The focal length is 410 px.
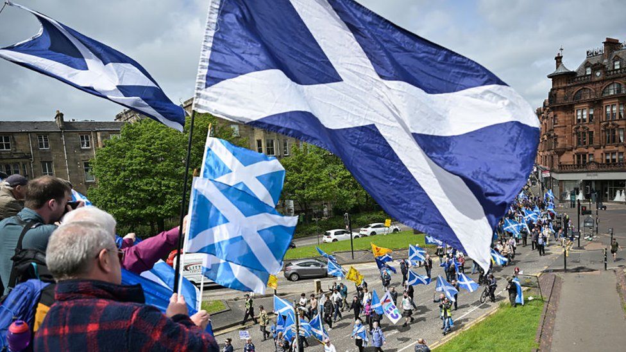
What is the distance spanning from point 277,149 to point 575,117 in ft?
157

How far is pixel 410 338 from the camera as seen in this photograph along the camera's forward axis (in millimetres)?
18469

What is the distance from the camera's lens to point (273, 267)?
5293 millimetres

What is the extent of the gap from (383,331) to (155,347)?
64.3 ft

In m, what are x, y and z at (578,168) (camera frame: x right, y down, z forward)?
(42.27, -1.12, 65.38)

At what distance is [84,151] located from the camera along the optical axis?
5153 centimetres

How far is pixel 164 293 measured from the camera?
5.63 m

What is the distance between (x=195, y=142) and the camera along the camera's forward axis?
45969 millimetres

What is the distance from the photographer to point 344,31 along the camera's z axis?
486cm

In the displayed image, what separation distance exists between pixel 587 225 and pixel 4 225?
129ft

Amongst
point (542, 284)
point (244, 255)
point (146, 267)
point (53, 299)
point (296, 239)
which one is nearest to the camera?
point (53, 299)

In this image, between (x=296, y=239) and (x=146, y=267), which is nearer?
(x=146, y=267)

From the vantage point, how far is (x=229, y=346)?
16438 mm

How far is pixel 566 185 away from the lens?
68.6m

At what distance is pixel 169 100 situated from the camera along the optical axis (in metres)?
8.16

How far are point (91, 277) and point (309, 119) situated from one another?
3.00m

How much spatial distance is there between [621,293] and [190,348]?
25.8 metres

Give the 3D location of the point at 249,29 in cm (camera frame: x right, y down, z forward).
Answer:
(-71, -165, 461)

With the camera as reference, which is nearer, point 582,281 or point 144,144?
point 582,281

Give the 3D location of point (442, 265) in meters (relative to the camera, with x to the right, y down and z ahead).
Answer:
(9.32, 6.43, 29.66)

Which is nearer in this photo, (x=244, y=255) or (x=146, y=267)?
(x=146, y=267)

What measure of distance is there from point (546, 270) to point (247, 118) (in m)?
28.8

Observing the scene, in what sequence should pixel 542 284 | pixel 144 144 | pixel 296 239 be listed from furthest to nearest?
pixel 296 239 → pixel 144 144 → pixel 542 284
